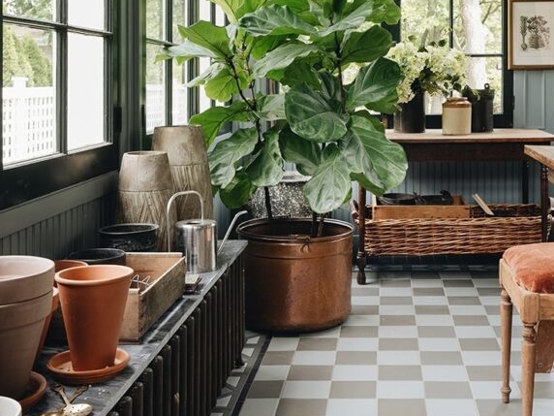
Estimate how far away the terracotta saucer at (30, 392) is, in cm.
153.7
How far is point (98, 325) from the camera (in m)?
1.67
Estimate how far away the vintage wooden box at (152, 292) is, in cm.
214.8
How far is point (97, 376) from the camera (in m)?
1.67
